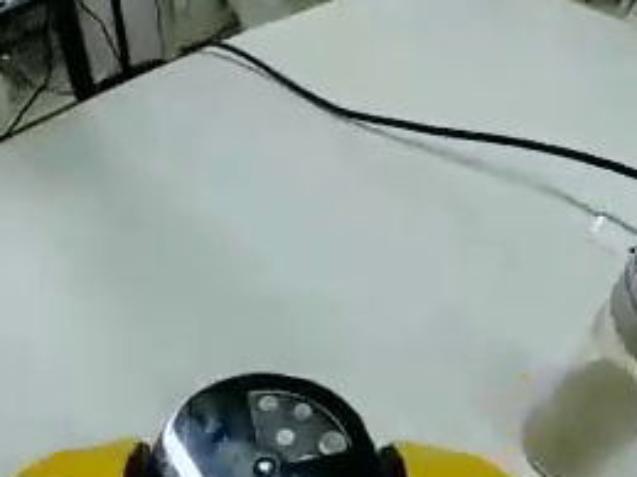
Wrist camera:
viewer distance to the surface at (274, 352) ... 27.2 centimeters
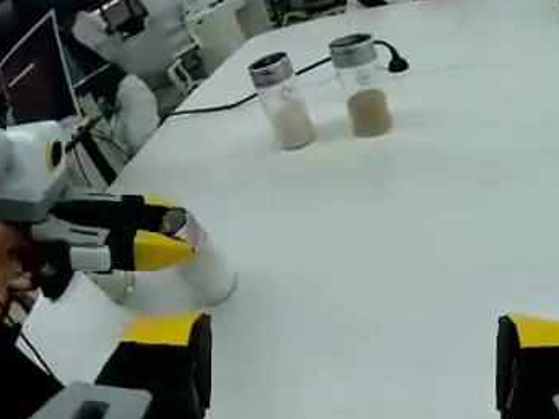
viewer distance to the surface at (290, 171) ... 42.3 centimeters
